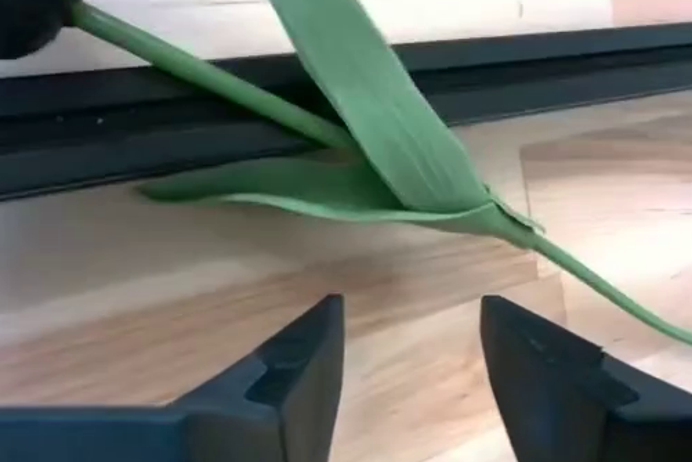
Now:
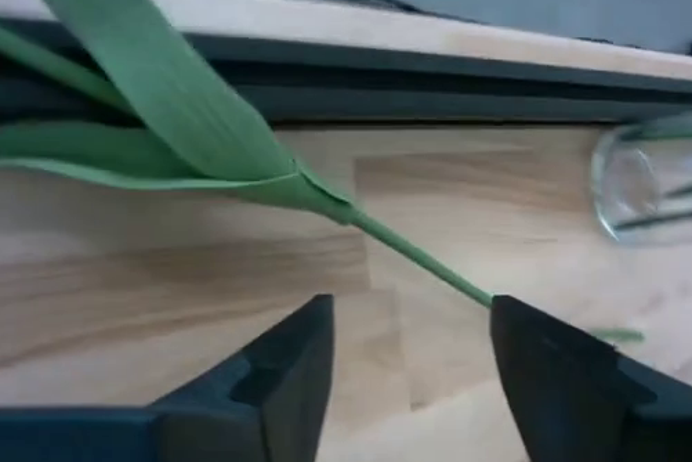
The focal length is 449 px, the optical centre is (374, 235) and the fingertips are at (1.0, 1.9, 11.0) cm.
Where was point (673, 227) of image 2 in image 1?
out of view
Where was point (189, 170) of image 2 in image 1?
[399, 205]
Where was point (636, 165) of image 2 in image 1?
out of view
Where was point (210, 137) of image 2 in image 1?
[424, 174]
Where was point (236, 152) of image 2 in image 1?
[443, 187]
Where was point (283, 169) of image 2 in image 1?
[479, 199]
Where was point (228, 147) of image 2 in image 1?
[437, 183]
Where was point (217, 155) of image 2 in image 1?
[426, 190]
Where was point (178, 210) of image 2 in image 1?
[364, 228]
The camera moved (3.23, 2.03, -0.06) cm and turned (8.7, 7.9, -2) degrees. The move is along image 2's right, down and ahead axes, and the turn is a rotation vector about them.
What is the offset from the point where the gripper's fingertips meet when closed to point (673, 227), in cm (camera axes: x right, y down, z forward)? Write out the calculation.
Match in image 1: out of view, so can't triangulate
Depth by eye ~ 19.9 cm
Right of the camera ~ 13.4 cm
Down from the camera ~ -0.3 cm
Offset = (right, down, depth) - fingertips = (13.4, -0.3, 19.9) - (1.0, 1.9, 11.0) = (12.4, -2.2, 8.9) cm
Would closing now pinch that exact spot? no
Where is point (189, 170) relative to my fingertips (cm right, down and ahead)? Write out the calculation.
Match in image 1: (399, 205)
Lens distortion: small
Without the rotation = (399, 205) rotated by (-8.7, -7.9, 2) degrees = (337, 273)
Shift in x = 337 - 189 = 148 px
Pixels from centre = 337 - 374 = -37 px
Depth = (focal length * move right - pixels from centre * move ahead) / shift = (449 * 3.23 - (-37) * (-0.06)) / 148 = (1450.27 - 2.22) / 148 = 1448.05 / 148 = 9.8 cm
Right of the camera = (x - centre x) * depth / focal length = (189 - 374) * 9.8 / 449 = -4.0 cm
Down from the camera = (y - centre y) * depth / focal length = (170 - 235) * 9.8 / 449 = -1.4 cm
Offset = (right, down, depth) - fingertips = (-4.0, -1.4, 9.8) - (1.0, 1.9, 11.0) = (-5.0, -3.3, -1.2) cm
Would closing now pinch that exact spot? no
